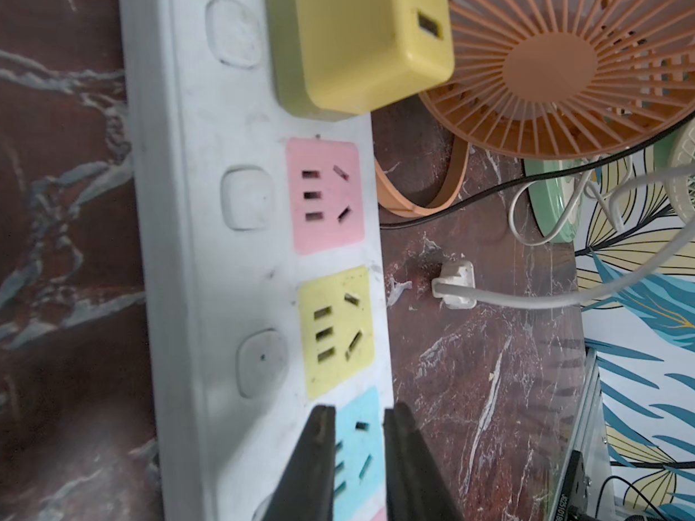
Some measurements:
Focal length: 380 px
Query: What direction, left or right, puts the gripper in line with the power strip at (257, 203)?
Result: I'm going with left.
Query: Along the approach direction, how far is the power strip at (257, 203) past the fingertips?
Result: Looks like 2.9 centimeters.
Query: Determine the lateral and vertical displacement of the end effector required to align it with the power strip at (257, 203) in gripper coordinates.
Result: You'd move 2.8 centimeters left and 4.2 centimeters up.
